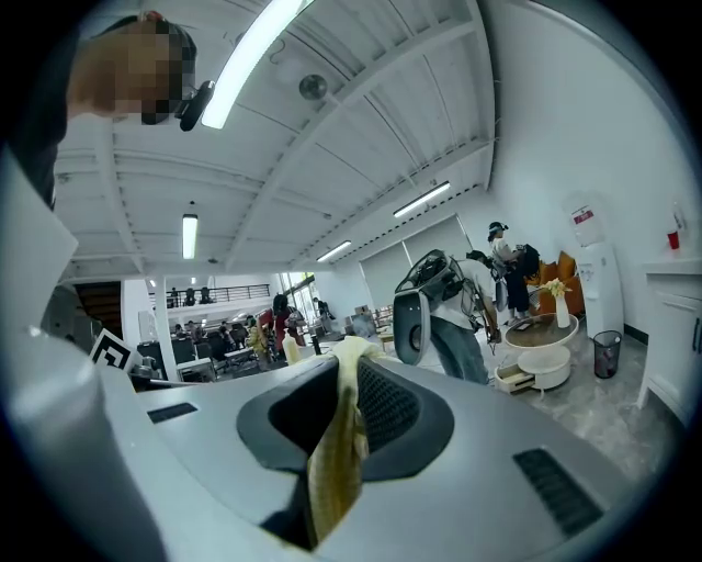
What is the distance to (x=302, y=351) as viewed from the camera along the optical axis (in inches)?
60.66

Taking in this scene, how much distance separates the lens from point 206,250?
273.4cm

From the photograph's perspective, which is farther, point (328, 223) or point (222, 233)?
point (328, 223)

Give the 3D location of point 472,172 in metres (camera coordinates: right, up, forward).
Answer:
(2.557, 2.235, 2.704)

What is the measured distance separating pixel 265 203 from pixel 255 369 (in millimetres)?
3556

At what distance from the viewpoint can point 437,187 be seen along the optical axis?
252.0 centimetres

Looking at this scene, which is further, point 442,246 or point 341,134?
point 442,246

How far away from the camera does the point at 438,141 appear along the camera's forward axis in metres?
1.847

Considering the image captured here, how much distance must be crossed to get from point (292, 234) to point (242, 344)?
3063 millimetres

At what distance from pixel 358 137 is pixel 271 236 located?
2.493 metres

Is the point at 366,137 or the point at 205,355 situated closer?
the point at 366,137

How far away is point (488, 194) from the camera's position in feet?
10.240

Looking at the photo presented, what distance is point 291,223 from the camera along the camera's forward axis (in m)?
3.014

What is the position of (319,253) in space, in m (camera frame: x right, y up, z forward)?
(-0.817, 0.652, 4.196)

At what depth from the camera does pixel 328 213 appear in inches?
121.81

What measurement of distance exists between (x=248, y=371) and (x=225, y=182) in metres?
3.745

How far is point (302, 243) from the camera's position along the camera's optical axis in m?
3.960

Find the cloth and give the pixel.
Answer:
(335, 460)
